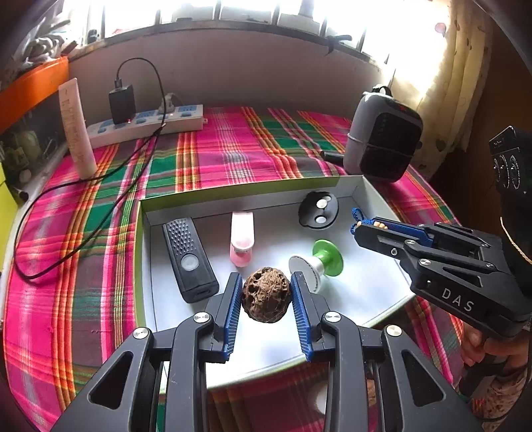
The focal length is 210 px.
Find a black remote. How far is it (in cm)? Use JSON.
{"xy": [193, 270], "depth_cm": 13.2}
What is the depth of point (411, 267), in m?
0.095
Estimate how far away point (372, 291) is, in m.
0.165
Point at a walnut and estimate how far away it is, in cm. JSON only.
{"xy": [266, 296], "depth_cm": 10.0}
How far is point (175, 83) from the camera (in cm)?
35.6
